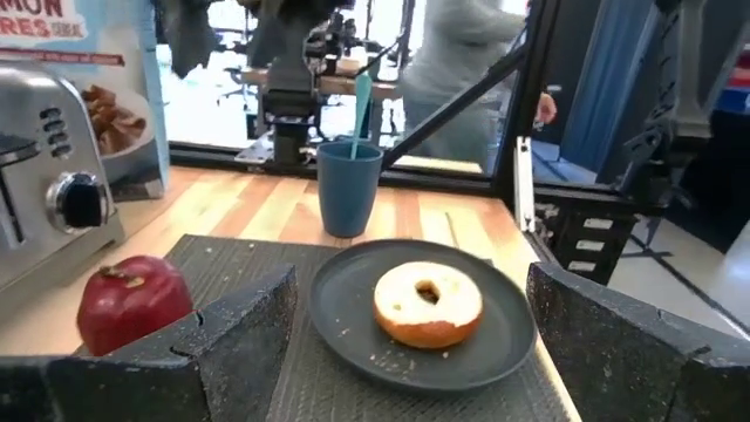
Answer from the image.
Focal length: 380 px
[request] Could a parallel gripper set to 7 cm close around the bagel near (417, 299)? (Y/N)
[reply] N
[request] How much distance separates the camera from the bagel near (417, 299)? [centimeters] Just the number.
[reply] 32.4
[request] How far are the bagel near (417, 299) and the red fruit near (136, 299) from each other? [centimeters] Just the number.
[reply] 20.5
